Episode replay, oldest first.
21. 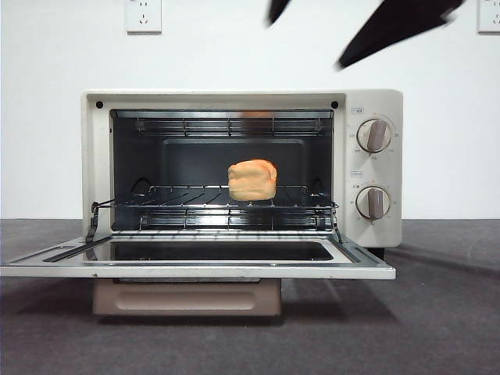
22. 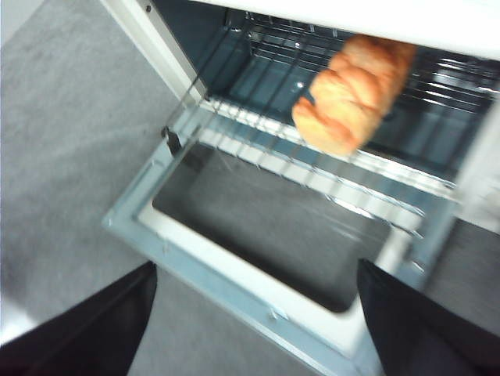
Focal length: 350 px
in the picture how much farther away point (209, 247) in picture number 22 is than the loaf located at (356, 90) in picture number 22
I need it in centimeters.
8.2 cm
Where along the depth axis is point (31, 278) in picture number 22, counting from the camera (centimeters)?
41.9 cm
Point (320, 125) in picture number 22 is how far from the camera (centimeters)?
25.1 cm
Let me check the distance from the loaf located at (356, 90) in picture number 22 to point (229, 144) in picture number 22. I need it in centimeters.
16.1 cm
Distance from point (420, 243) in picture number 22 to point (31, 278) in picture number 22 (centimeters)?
42.4 cm
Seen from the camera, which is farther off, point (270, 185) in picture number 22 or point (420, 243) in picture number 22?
point (270, 185) in picture number 22
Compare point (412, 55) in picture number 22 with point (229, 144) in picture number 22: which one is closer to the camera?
point (412, 55) in picture number 22
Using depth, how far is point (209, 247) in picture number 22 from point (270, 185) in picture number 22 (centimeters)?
9.7 cm
